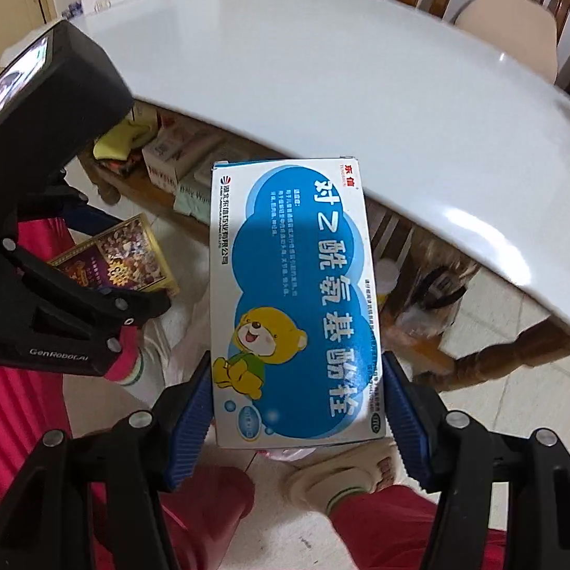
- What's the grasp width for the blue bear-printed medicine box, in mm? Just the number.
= 58
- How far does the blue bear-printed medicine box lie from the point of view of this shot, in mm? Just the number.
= 103
